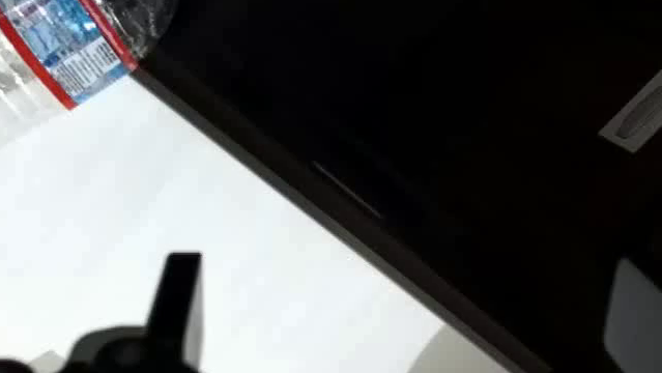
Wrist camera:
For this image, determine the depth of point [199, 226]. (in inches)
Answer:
17.5 in
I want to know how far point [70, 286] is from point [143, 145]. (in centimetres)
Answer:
9.9 cm
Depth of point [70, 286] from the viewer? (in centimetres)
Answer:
43.9 cm
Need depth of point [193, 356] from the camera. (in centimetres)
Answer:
13.6 cm
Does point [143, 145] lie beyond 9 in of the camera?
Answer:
yes
